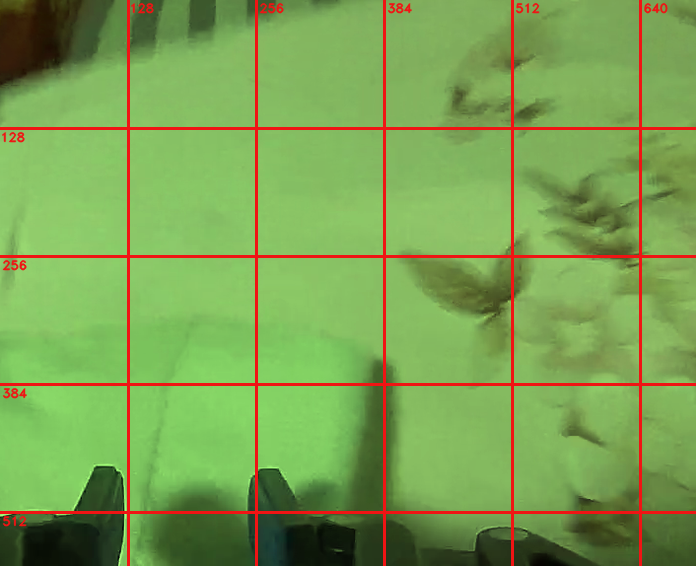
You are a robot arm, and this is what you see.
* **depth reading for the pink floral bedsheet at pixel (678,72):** 32.0 cm
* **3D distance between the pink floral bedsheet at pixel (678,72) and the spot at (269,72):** 20.9 cm
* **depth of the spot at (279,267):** 27.8 cm
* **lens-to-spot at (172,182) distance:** 32.3 cm
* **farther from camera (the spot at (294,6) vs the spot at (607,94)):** the spot at (294,6)
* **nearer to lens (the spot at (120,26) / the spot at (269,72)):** the spot at (269,72)
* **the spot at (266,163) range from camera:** 32.2 cm
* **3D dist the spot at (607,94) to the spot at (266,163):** 16.1 cm
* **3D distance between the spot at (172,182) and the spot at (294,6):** 83.0 cm
